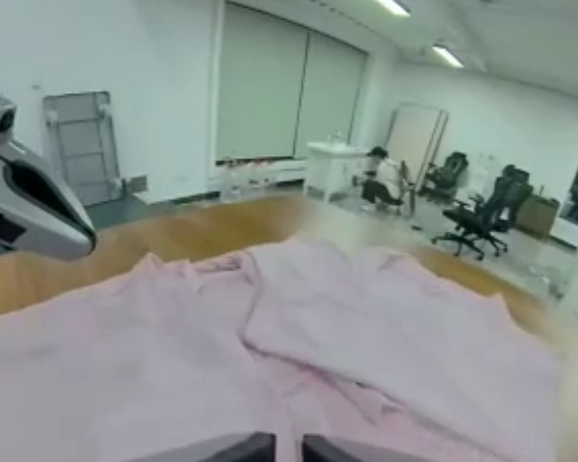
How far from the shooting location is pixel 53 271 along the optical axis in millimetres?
412

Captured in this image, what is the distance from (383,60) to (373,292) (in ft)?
22.19

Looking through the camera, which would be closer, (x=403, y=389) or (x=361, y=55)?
(x=403, y=389)

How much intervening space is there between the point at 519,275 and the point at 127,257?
4087 mm

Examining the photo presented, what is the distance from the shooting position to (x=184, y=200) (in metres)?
3.90

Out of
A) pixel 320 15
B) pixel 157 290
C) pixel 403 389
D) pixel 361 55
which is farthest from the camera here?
pixel 361 55

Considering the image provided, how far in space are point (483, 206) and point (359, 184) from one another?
2.14 m

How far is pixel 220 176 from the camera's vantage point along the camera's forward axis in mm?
4114

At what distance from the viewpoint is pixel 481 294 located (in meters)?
0.49

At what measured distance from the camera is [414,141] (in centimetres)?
614.7

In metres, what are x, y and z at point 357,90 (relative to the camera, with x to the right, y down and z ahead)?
(1.344, -2.842, 5.970)

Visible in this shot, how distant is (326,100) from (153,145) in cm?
334.5

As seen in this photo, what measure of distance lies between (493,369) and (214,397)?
0.32m

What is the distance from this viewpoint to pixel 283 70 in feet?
14.89

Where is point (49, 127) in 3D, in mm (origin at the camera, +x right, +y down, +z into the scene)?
(-2193, -1041, 2423)

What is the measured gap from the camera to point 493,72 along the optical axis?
4963mm

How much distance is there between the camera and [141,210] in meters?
2.85

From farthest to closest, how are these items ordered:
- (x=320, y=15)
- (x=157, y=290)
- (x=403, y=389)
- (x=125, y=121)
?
(x=320, y=15) → (x=125, y=121) → (x=157, y=290) → (x=403, y=389)

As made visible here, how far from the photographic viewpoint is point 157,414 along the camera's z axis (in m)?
0.22

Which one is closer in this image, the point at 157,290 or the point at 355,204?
the point at 157,290

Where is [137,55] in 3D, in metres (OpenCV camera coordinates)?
(-1.556, -1.876, 2.894)

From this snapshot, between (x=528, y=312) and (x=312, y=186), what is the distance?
14.035ft

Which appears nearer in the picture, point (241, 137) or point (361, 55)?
point (241, 137)
